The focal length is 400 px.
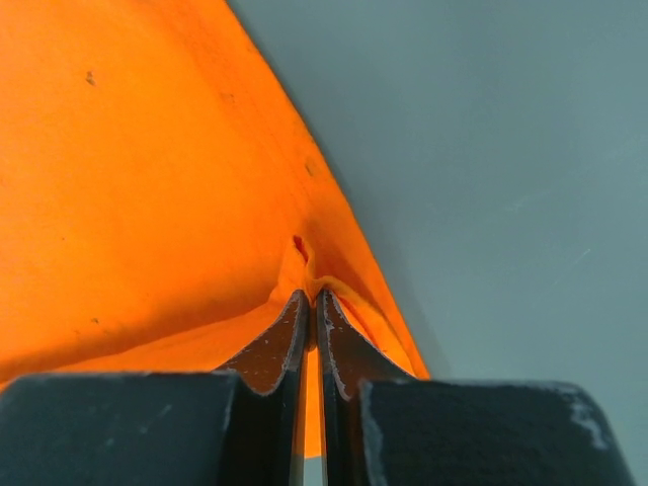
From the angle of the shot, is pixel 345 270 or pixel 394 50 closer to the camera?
pixel 394 50

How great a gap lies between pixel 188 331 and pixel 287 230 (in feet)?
0.253

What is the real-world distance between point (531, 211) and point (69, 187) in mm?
208

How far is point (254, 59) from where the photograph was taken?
15.7cm

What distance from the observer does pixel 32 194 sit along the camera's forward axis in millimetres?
193

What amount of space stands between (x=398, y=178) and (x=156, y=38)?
0.114 m

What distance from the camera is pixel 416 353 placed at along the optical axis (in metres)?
0.186

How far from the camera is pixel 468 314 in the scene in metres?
0.176

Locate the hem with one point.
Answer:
(335, 290)

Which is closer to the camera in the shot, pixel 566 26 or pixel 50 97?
pixel 566 26

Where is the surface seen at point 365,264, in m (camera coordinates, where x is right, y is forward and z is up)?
(0.018, 0.176, -0.008)

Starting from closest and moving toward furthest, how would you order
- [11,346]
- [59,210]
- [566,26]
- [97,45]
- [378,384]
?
[378,384]
[566,26]
[97,45]
[59,210]
[11,346]

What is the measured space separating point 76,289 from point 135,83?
11.1 cm

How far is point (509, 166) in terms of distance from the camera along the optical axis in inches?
6.11

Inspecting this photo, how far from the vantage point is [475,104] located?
150 millimetres

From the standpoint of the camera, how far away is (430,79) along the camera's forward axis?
0.493ft

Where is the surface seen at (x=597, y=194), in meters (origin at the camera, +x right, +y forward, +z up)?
(0.107, 0.153, 0.020)

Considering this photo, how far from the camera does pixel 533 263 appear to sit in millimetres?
165
